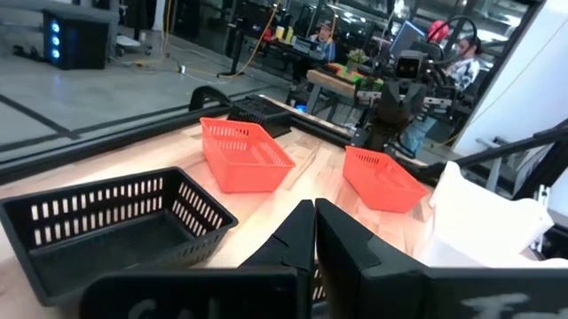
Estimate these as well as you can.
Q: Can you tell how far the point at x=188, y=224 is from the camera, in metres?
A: 0.331 m
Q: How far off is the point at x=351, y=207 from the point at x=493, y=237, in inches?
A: 12.0 in
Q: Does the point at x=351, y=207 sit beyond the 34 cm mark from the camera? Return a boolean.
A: True
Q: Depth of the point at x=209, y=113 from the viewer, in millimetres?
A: 643 mm
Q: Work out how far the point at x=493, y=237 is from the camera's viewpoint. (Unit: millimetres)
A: 559 mm
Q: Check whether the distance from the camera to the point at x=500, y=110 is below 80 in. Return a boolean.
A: False
